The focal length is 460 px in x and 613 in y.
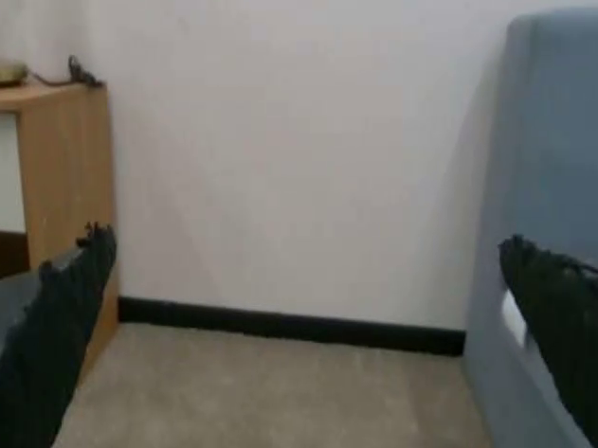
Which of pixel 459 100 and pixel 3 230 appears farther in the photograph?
pixel 459 100

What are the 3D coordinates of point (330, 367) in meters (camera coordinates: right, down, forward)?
(0.068, 0.241, 1.022)

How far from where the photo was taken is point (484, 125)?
1.000 m

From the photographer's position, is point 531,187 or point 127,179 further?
point 127,179

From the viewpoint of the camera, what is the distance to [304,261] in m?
1.074

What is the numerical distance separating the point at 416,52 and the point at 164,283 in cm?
68.7

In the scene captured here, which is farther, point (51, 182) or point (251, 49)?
point (251, 49)

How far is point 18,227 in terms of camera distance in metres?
0.730

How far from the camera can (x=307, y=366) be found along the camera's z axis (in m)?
1.021

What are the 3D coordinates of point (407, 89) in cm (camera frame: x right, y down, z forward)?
(22.6, -21.1, 99.3)

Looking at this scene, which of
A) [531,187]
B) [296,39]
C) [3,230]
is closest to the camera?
[3,230]

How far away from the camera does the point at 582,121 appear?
2.736 feet

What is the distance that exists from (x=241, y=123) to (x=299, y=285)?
0.312 meters

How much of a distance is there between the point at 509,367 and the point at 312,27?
0.614 meters

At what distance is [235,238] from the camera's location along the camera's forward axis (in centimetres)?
106.6

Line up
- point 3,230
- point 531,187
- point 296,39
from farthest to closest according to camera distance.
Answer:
point 296,39
point 531,187
point 3,230

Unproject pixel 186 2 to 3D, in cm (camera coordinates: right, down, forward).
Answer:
(-24.0, -35.2, 97.2)

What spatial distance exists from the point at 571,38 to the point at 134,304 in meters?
0.989

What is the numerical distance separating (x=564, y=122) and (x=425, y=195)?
11.19 inches

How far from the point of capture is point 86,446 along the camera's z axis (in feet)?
2.519

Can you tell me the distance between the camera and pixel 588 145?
0.835m

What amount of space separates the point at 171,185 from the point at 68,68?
0.961ft

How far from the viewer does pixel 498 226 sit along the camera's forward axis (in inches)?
35.72
